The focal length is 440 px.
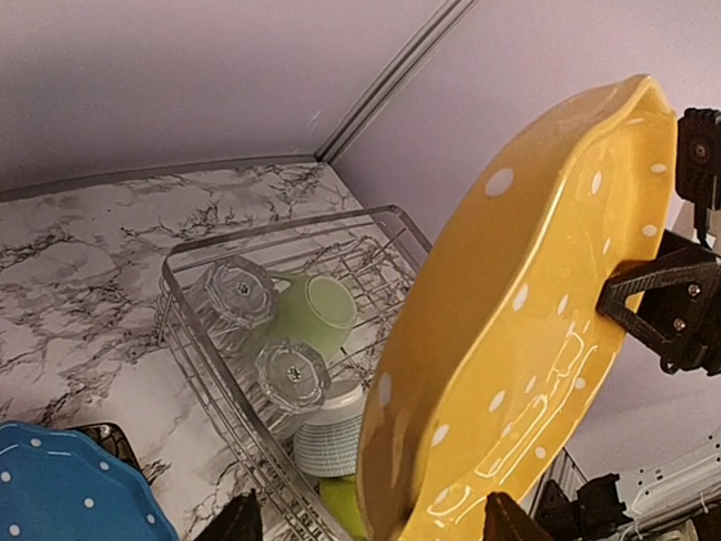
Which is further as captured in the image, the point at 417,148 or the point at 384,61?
the point at 417,148

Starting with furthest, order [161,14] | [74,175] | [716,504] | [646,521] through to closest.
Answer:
[646,521]
[716,504]
[74,175]
[161,14]

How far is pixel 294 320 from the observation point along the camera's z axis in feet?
1.20

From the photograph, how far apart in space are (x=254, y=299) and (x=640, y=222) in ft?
0.94

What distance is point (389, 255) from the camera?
0.76 m

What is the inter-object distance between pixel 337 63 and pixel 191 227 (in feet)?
1.13

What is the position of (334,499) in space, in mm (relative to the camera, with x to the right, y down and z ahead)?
(-22, 188, 324)

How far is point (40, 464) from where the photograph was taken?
0.23 metres

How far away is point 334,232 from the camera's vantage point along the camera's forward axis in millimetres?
698

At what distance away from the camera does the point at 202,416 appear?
37.4 cm

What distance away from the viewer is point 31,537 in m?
0.19

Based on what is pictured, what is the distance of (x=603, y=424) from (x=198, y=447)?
0.70 m

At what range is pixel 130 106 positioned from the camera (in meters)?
0.43

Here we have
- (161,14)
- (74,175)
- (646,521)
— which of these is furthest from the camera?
(646,521)

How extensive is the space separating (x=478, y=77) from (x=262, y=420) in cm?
64.4

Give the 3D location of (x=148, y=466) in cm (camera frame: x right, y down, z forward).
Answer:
(-17.9, 16.3, 31.0)

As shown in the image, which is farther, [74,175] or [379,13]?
[379,13]

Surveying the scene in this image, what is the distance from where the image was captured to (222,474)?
0.35 meters

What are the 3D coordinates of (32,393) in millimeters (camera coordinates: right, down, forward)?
(-271, 97, 279)

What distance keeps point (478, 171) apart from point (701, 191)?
0.55 metres

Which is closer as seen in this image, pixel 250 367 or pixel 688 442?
pixel 250 367

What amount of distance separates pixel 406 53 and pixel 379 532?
0.78 meters

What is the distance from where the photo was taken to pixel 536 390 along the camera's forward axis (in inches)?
7.12
